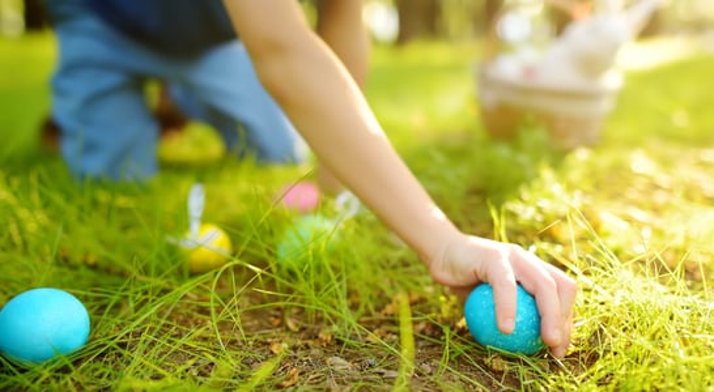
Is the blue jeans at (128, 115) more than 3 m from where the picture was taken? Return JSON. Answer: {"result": false}
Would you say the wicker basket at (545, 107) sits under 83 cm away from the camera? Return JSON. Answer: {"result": false}
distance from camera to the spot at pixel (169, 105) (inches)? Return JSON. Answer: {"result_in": 82.7}
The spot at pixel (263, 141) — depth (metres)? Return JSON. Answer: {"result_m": 1.923}
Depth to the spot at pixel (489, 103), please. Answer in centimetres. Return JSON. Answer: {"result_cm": 196.5}
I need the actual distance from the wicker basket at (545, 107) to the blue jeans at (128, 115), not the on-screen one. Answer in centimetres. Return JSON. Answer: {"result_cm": 71.7}
